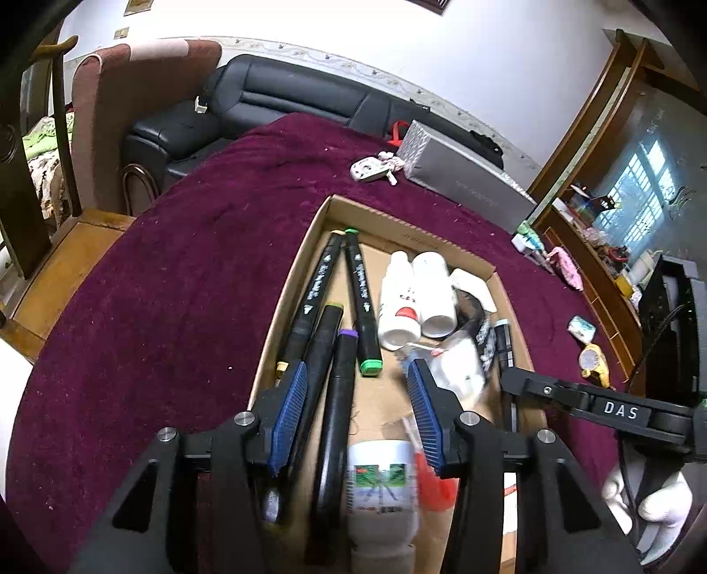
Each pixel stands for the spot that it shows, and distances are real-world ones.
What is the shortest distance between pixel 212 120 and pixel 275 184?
1.198m

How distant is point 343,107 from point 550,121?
1493 mm

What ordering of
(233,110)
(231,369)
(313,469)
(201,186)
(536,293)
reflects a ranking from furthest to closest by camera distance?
1. (233,110)
2. (536,293)
3. (201,186)
4. (231,369)
5. (313,469)

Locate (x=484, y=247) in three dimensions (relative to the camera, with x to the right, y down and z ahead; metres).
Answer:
(0.219, -0.084, 0.420)

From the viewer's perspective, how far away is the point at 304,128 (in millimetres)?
456

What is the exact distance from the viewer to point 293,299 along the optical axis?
0.560ft

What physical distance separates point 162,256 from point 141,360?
0.082 m

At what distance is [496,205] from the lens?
49.4 cm

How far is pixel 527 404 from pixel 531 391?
0.049 metres

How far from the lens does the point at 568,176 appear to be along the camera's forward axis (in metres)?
1.162

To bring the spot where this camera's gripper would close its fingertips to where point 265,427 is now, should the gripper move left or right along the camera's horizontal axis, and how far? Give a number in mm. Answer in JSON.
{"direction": "left", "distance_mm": 27}

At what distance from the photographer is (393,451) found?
11.2cm

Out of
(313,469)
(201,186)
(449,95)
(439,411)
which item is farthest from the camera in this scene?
(449,95)

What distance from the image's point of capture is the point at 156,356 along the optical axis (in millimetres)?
121

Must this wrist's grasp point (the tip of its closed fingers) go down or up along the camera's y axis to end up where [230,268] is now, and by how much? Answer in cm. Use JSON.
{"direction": "up", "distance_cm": 5.5}

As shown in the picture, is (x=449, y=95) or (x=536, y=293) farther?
(x=449, y=95)

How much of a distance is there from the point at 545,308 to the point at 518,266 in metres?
0.099

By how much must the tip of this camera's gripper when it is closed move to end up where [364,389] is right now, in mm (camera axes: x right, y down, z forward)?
(6, 24, 34)

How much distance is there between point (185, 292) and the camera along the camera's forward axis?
154mm

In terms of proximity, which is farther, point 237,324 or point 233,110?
point 233,110

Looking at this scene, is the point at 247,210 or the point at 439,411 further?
the point at 247,210

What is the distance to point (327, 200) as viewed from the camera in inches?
9.12

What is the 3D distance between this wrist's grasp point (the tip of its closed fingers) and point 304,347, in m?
0.040

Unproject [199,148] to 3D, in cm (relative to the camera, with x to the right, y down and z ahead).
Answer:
(-70.4, -66.4, 93.9)

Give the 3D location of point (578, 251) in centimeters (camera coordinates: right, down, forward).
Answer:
(114.8, -23.2, 103.5)

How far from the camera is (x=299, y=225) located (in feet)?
0.826

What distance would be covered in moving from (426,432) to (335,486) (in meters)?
0.059
